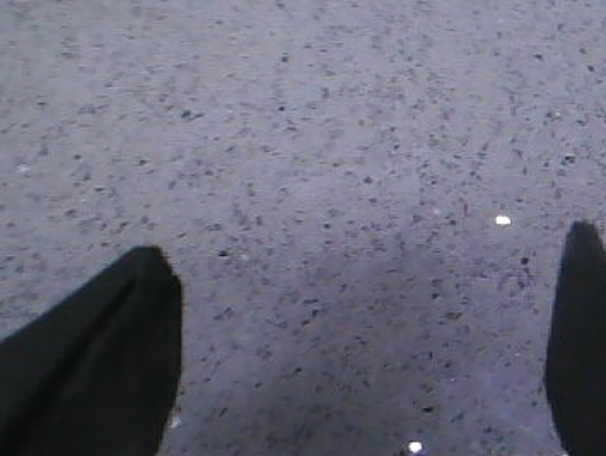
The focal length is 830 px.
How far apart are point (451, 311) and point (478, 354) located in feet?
0.053

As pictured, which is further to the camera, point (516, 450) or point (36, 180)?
point (36, 180)

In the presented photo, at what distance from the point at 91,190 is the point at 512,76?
6.14 inches

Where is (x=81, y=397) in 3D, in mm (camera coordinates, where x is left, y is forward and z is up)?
(22, 90, -17)

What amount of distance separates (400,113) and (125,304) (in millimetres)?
212

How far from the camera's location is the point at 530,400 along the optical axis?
27.7 centimetres

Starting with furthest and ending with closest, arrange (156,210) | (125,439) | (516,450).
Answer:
(156,210), (516,450), (125,439)

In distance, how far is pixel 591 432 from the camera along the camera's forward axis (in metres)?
0.105

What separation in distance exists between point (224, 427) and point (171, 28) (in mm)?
142

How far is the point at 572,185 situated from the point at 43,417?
0.797 feet

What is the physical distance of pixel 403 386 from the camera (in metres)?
0.280

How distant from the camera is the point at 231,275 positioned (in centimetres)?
28.9

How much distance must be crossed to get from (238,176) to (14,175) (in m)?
0.075

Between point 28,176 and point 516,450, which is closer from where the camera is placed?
point 516,450

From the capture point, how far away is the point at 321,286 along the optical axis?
0.287m

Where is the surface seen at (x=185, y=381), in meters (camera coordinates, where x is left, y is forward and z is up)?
(0.037, 0.283, -0.049)

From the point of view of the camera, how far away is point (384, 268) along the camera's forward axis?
0.288 m

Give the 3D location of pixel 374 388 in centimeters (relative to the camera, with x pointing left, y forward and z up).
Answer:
(-2.4, 28.0, -5.2)

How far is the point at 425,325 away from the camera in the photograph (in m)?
0.283

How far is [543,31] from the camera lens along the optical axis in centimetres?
30.6

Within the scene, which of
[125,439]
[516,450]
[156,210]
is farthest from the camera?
[156,210]

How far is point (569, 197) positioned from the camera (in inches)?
11.46

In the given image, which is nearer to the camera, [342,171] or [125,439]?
[125,439]
